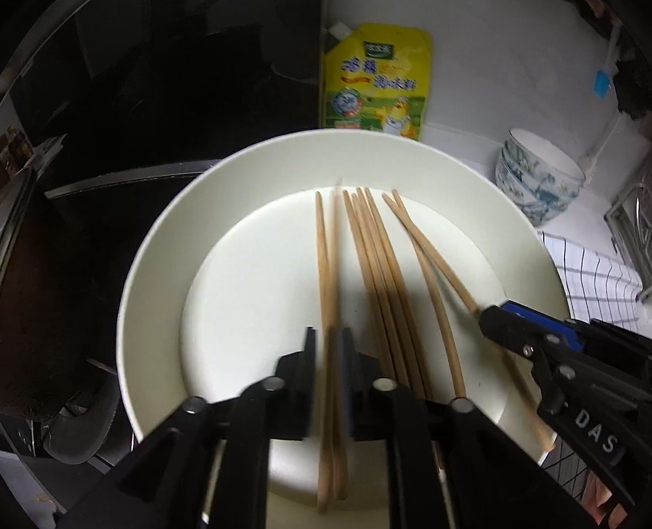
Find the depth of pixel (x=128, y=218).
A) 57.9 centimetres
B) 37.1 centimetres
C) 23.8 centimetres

C) 23.8 centimetres

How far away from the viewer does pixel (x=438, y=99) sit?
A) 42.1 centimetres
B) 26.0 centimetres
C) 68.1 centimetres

B) 26.0 centimetres

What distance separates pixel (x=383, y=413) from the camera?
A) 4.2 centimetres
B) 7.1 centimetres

B) 7.1 centimetres

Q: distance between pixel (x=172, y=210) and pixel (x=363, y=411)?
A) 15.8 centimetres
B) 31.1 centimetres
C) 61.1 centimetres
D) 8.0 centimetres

A) 15.8 centimetres

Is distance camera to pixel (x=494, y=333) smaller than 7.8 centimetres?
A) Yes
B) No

B) No

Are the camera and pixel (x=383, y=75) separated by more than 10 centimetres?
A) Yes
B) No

A) Yes

